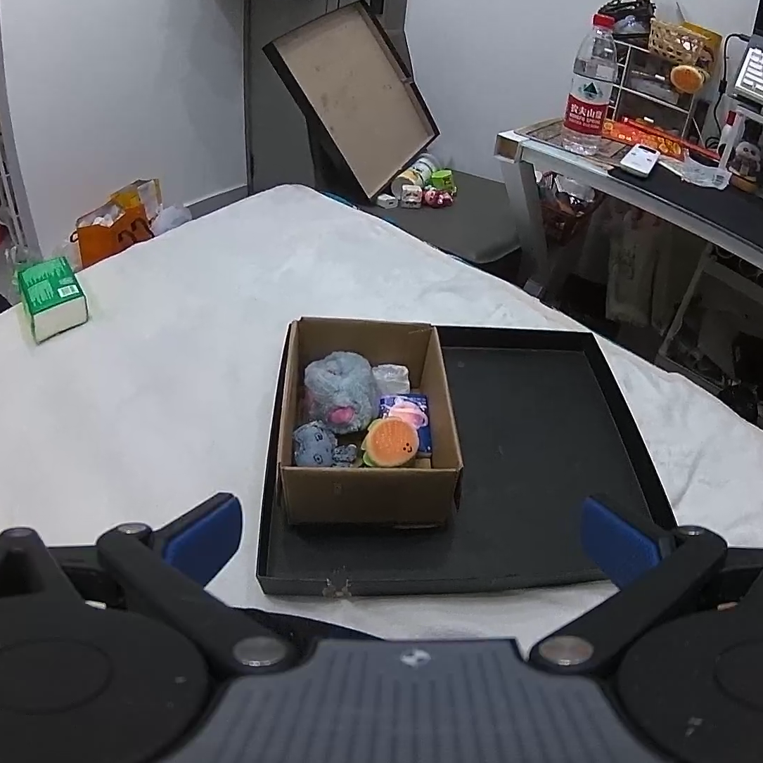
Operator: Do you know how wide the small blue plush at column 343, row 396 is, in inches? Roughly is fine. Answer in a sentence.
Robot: To grasp the small blue plush at column 343, row 396, the gripper must open about 3 inches.
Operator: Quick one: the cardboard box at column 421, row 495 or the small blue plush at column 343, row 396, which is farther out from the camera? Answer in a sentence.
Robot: For the small blue plush at column 343, row 396 versus the cardboard box at column 421, row 495, the deeper object is the small blue plush.
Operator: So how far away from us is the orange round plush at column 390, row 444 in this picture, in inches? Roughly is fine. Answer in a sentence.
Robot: In camera coordinates, the orange round plush at column 390, row 444 has a depth of 20 inches.
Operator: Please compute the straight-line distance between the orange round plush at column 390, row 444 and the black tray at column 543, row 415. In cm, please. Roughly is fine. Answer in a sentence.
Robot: Taking depth into account, the orange round plush at column 390, row 444 and the black tray at column 543, row 415 are 22 centimetres apart.
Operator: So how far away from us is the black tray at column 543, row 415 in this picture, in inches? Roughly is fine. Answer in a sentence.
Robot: The distance between the lens and the black tray at column 543, row 415 is 24 inches.
